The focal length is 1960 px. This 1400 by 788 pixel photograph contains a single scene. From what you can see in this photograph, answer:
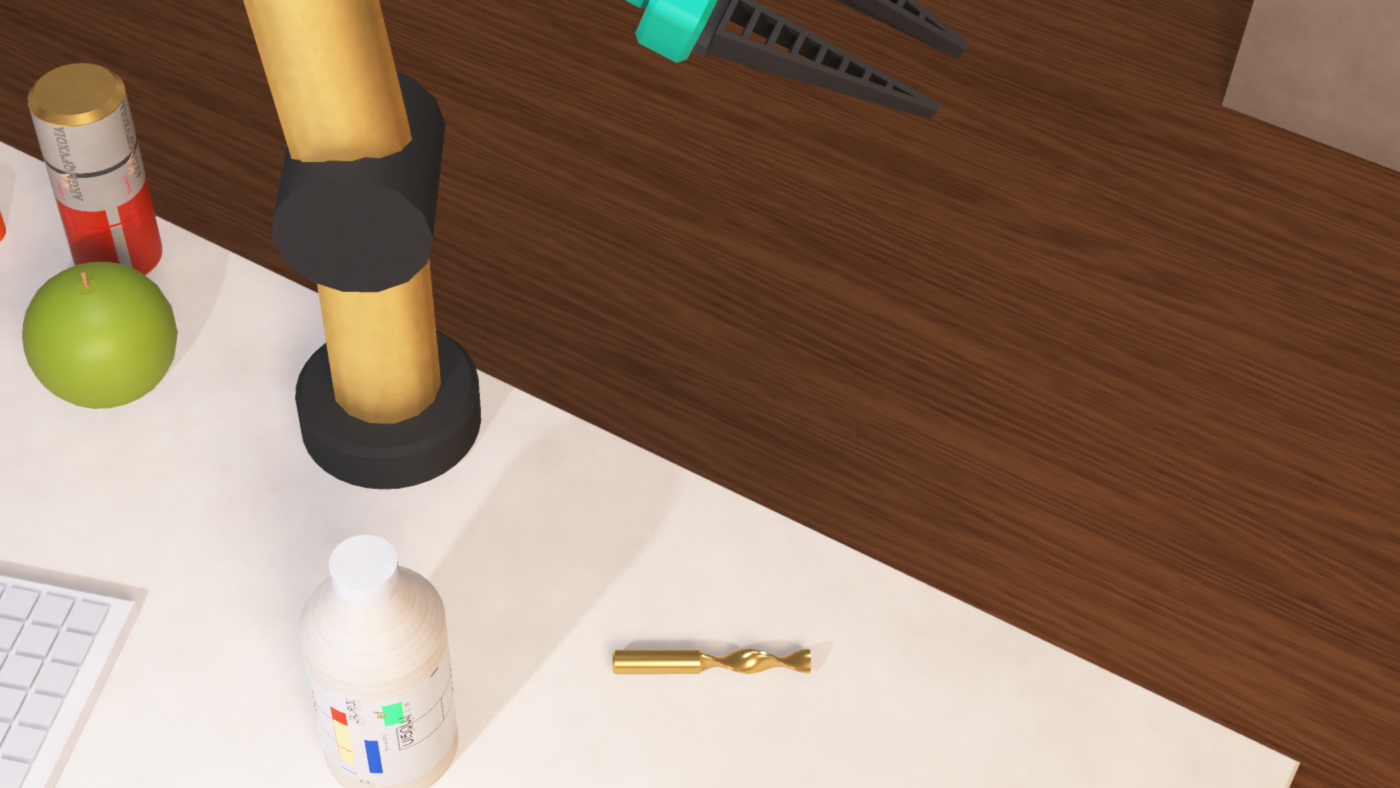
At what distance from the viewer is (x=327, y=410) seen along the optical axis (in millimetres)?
1077

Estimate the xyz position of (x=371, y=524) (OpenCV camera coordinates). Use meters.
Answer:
(-0.179, 0.071, 1.070)

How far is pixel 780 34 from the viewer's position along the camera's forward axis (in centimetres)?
92.4

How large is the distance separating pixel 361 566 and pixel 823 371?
4.723ft

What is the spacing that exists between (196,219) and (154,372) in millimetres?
1362

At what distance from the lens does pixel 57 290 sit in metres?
1.07

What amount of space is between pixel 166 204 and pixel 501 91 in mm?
460

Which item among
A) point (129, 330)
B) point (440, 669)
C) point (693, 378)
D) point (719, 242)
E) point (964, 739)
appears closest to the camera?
point (440, 669)

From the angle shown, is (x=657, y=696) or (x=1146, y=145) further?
(x=1146, y=145)

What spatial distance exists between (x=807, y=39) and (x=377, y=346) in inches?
11.14

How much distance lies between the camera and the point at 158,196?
2424mm

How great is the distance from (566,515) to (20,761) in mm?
307

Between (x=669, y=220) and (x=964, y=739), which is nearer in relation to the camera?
(x=964, y=739)

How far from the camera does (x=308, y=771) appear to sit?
0.97m

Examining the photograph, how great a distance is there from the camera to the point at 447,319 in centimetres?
230.5

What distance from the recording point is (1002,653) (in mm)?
1029

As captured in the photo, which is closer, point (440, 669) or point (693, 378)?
point (440, 669)

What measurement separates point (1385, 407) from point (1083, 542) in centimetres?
43.0

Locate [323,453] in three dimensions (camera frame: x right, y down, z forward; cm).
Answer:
(-20.7, 3.3, 107.5)

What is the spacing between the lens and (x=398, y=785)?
950mm

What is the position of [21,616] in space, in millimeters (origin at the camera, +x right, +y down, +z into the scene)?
(-347, 114, 1002)

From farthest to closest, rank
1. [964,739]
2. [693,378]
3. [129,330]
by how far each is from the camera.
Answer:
[693,378] > [129,330] > [964,739]

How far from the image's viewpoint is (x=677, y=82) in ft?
8.55
